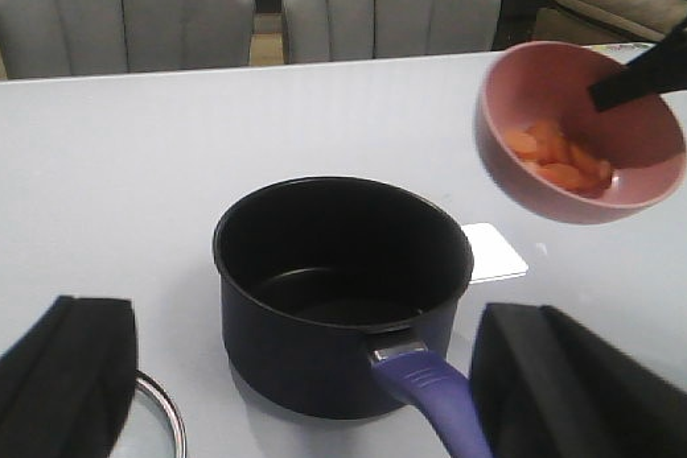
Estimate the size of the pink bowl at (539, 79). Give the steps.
True size ≈ 13.3 cm
Opposite edges: (477, 114), (686, 156)
Size in the image = √((686 - 477)² + (156 - 114)²) = 213 px
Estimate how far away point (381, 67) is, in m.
0.97
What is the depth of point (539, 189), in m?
0.39
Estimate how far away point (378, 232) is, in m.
0.50
